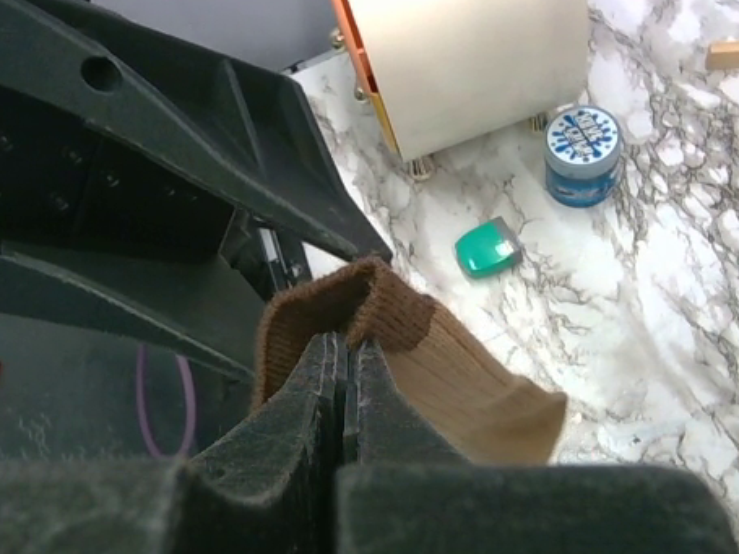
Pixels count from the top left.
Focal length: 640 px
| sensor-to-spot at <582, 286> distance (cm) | 56.0 |
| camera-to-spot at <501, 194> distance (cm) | 61.6 |
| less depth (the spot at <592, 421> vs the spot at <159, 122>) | spot at <159, 122> |
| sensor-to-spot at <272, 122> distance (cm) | 19.3 |
